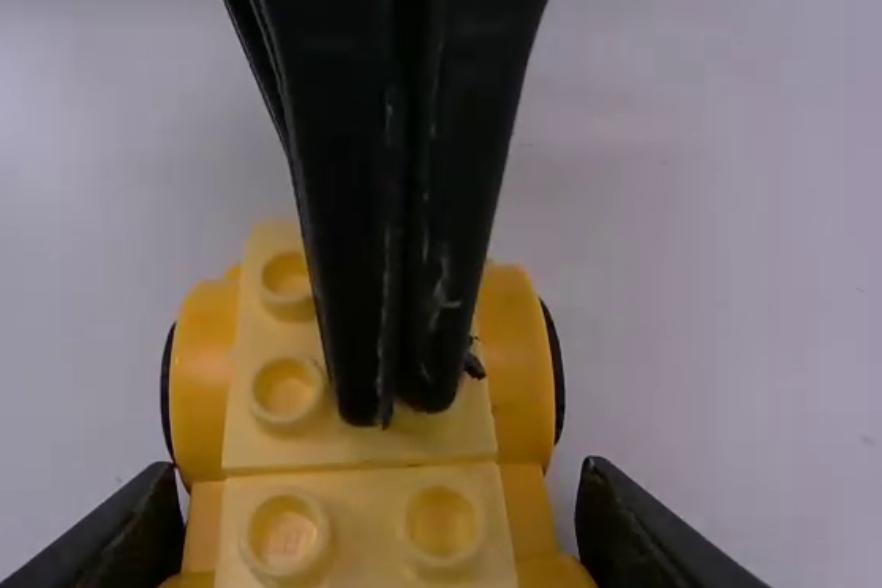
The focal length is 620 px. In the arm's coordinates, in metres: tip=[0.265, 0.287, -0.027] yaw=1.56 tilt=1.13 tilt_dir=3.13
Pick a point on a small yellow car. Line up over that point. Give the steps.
Small yellow car: pixel (278, 429)
Going straight down, the gripper lands at: (382, 497)
Error right in the image ≈ -0.012 m
Error up in the image ≈ -0.002 m
Image right, in the arm's axes = (cos(yaw), sin(yaw)) = (cos(1.56), sin(1.56)) = (0.011, 1.000)
Image up, in the arm's axes = (-sin(yaw), cos(yaw)) = (-1.000, 0.011)
Move = error right * image right + error up * image up = -0.012 * (0.011, 1.000) + (-0.002) * (-1.000, 0.011) = (0.002, -0.012) m
Goal = tip + move = (0.265, 0.287) + (0.002, -0.012) = (0.267, 0.275) m
Distance to move = sqrt(0.002^2 + (-0.012)^2) = 0.012 m
Lined up before the move (within 0.02 m)? 0.012 < 0.02, so yes
